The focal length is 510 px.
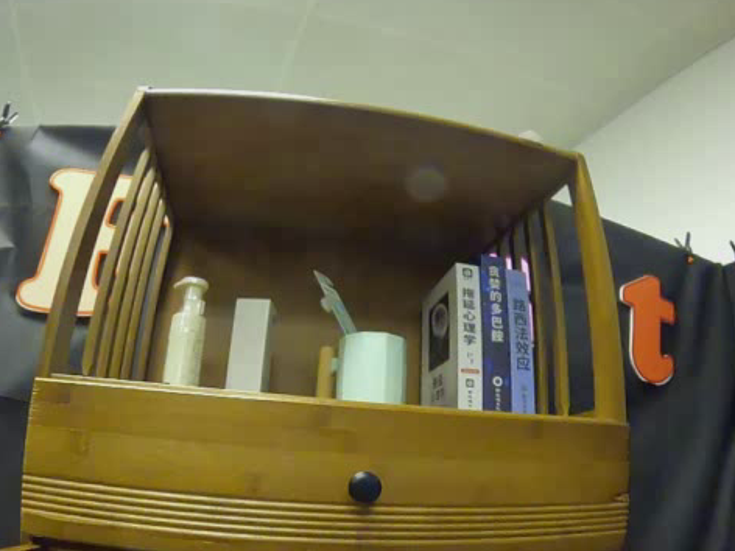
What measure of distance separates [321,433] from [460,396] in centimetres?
27.3

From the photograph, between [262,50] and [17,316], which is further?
[262,50]

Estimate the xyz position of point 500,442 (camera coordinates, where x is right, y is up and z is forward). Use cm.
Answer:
(10.7, -14.4, 36.0)

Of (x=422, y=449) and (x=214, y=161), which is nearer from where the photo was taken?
(x=422, y=449)

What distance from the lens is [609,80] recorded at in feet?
6.148

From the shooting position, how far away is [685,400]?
83.7 centimetres

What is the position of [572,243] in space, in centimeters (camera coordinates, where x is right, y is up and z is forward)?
(43.0, 9.6, 100.2)

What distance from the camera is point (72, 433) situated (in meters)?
0.304

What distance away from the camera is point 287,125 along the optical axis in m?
0.606

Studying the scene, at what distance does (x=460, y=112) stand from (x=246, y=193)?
5.633 feet

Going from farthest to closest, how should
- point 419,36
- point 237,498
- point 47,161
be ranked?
point 419,36, point 47,161, point 237,498

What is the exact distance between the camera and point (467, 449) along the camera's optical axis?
0.352 m

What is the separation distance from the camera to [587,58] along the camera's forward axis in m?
1.795

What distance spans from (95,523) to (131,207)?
0.436 meters

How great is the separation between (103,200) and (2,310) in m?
0.399

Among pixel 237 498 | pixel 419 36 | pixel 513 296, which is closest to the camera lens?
pixel 237 498

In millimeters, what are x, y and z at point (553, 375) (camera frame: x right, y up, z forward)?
(235, -133, 584)

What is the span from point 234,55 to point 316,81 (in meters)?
0.381

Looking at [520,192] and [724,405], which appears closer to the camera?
[520,192]

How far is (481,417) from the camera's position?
0.366m

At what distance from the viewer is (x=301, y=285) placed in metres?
0.769

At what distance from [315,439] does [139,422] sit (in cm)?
13.2

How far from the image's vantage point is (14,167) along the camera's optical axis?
0.779m
